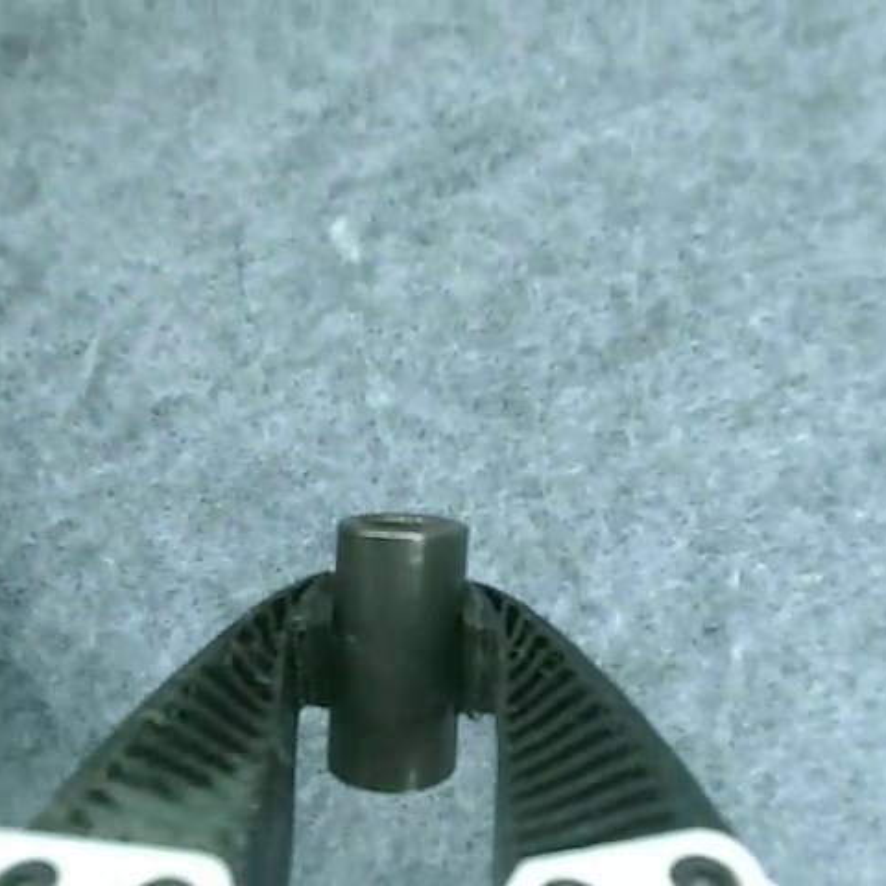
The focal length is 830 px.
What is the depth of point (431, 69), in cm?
16.0
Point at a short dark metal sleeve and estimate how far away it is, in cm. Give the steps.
Location: (397, 562)
Edge pixels: (391, 791), (403, 516)
Apparent size = √((403 - 391)² + (791 - 516)²) = 275 px
Actual size ≈ 3.8 cm
Distance from the camera = focal length · actual size / apparent size = 830 · 3.8 / 275 = 11.5 cm
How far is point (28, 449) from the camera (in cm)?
16.6
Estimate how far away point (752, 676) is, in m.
0.151
